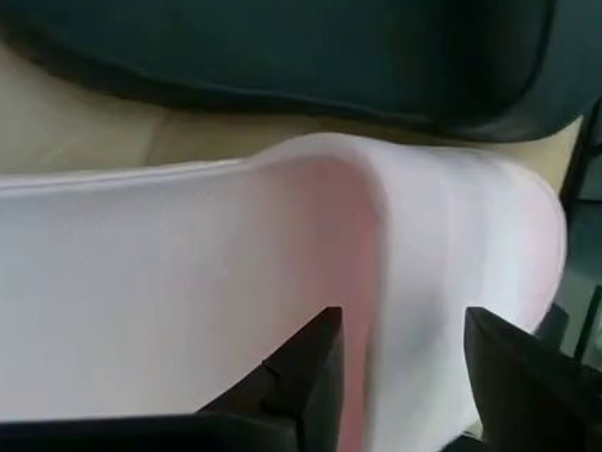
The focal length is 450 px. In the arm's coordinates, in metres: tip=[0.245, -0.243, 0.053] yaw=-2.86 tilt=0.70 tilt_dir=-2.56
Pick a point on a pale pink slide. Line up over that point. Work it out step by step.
Pale pink slide: pixel (123, 295)
Going straight down, the gripper lands at: (394, 318)
Gap right in the picture ≈ -0.053 m
Gap up in the picture ≈ 0.005 m
Picture right, in the arm's axes = (cos(yaw), sin(yaw)) = (cos(-2.86), sin(-2.86)) = (-0.961, -0.278)
Picture up, in the arm's axes = (-sin(yaw), cos(yaw)) = (0.278, -0.961)
Move = gap right · picture right + gap up · picture up = -0.053 · (-0.961, -0.278) + 0.005 · (0.278, -0.961) = (0.052, 0.010) m
New position = tip + move = (0.245, -0.243) + (0.052, 0.010) = (0.297, -0.233) m
Length of the move = √(0.052² + 0.010²) = 0.053 m
Lined up before the move (within 0.02 m)? 0.053 ≥ 0.02, so no
